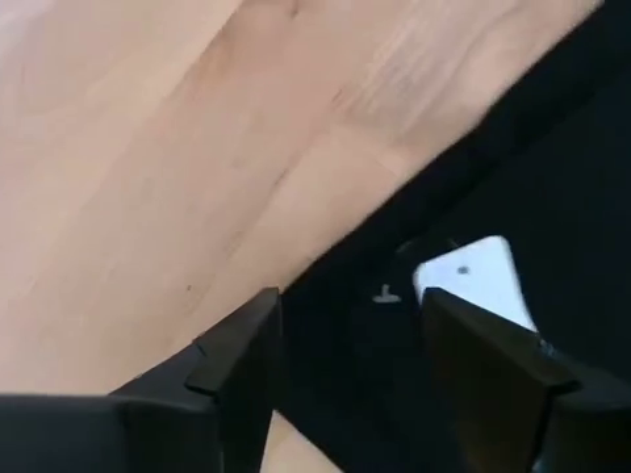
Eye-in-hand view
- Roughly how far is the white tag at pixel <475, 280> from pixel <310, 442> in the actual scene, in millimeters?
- approx. 81 mm
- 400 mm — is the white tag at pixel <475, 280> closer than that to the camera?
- yes
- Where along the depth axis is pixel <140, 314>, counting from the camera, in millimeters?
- approx. 140 mm
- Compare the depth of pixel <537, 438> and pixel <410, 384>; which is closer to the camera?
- pixel <537, 438>
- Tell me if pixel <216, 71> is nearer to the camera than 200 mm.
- yes
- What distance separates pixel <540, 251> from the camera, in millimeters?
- approx. 158 mm
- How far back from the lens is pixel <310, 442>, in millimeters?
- approx. 142 mm
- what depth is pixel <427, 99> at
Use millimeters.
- approx. 159 mm
